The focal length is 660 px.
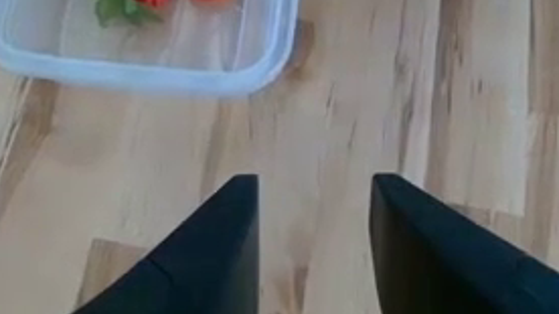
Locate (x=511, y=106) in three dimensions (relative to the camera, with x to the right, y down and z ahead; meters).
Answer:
(0.105, -0.023, 0.301)

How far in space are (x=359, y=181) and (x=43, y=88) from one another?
0.143m

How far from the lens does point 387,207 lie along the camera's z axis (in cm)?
9.4

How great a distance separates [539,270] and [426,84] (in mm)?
234

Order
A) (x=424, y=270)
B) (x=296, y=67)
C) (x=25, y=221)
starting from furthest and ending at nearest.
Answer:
(x=296, y=67) > (x=25, y=221) > (x=424, y=270)

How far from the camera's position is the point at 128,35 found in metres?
0.291

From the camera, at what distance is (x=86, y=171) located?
276 mm

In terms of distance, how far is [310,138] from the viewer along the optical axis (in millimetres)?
288

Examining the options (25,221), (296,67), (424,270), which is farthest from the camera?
(296,67)

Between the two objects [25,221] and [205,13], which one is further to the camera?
[205,13]

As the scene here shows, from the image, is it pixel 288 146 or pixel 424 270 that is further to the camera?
pixel 288 146

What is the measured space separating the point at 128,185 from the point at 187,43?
69mm

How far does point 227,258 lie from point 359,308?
208mm

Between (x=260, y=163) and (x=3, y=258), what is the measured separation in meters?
0.111

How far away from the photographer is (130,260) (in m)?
0.268

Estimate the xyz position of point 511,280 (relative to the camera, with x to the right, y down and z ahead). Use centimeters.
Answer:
(2.4, 1.3, 7.1)

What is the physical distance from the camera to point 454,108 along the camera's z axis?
11.74 inches

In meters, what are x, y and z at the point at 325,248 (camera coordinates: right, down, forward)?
(0.018, 0.037, 0.278)

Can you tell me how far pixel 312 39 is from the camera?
29.9cm

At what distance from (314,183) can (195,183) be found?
5.1 centimetres

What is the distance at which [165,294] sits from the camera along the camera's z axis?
6.7 cm

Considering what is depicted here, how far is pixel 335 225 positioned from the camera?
0.281 m

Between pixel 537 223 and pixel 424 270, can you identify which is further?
pixel 537 223
